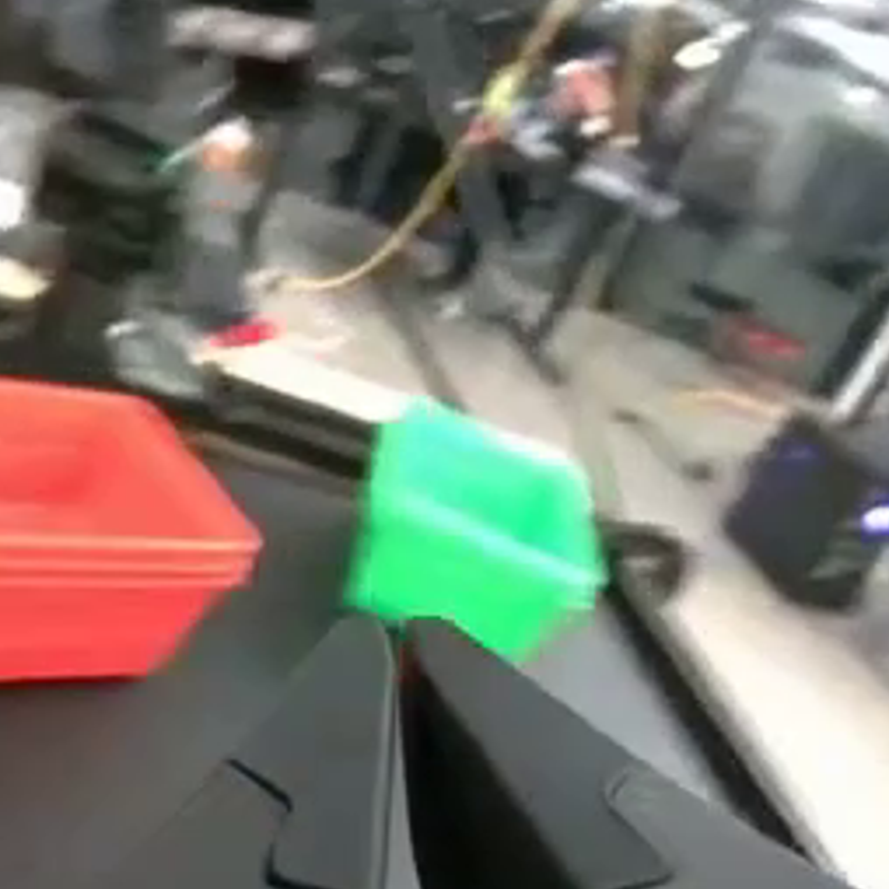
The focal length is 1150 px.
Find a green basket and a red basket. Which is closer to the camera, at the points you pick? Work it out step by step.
Green basket: pixel (474, 551), depth: about 55.4 cm
Red basket: pixel (92, 547), depth: about 38.1 cm
Compare the depths: 38.1 < 55.4
Closer: red basket
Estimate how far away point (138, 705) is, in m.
0.434
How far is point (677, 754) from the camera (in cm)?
57.5
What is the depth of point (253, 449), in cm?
69.2
